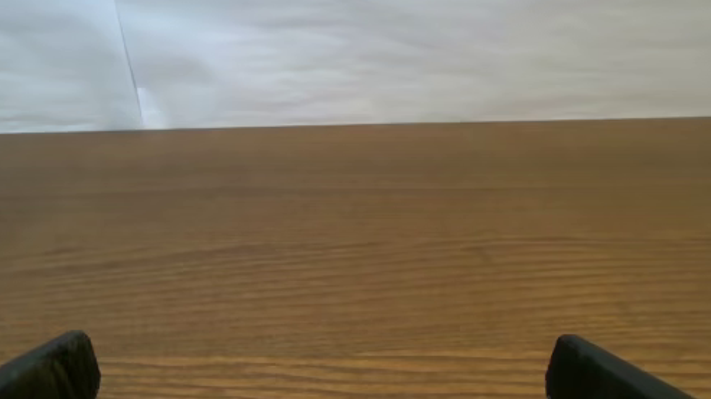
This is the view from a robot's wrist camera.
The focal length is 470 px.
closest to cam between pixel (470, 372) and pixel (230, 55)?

pixel (470, 372)

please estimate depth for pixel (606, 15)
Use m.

0.591

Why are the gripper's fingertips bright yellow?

They aren't yellow; the gripper's fingertips are black.

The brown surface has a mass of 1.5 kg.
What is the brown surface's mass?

The brown surface has a mass of 1.5 kg.

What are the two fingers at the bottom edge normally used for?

Gripping and holding objects

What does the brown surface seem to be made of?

It seems to be made of wood, or something with a wood-grain finish.

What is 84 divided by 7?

12

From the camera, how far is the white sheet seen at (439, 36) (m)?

0.586

